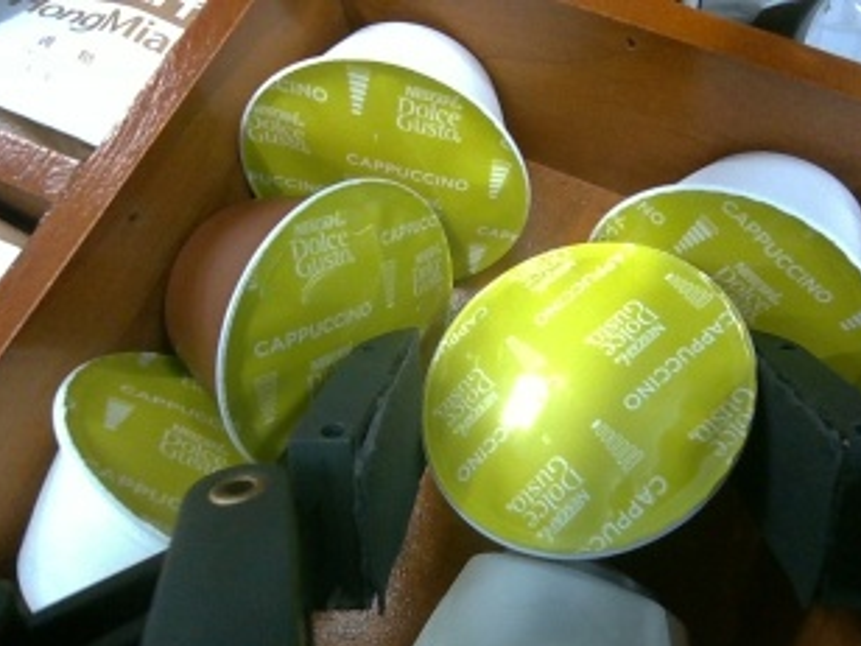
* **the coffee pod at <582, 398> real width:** 0.045 m
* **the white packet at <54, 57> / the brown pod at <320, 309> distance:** 0.072 m
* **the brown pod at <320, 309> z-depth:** 0.093 m
